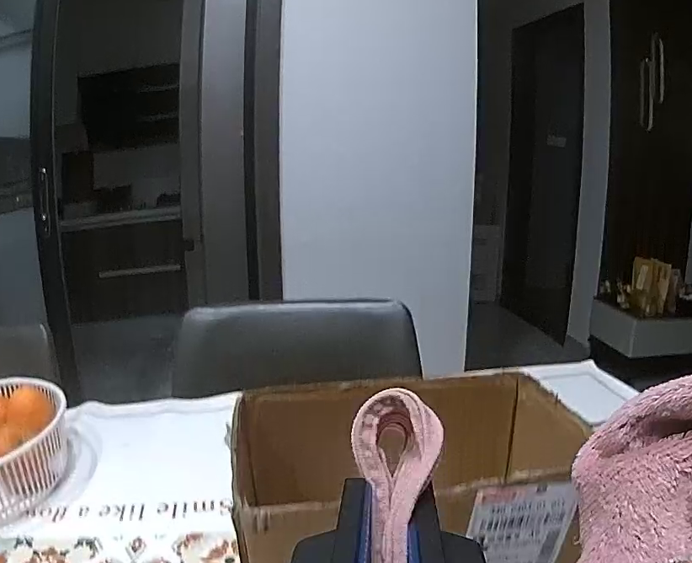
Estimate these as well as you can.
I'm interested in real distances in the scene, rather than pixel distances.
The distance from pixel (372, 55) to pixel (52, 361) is 1.15 m.
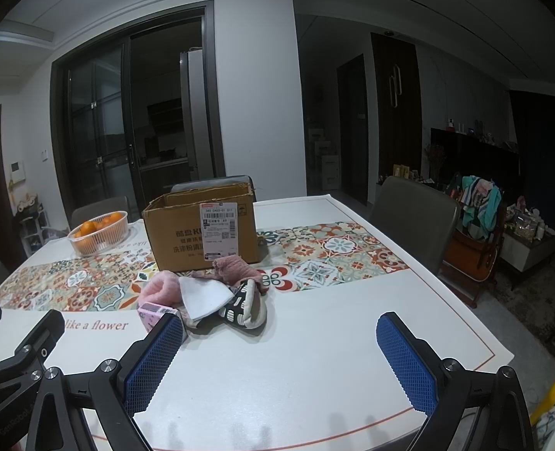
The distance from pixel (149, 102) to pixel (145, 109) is 0.14 m.
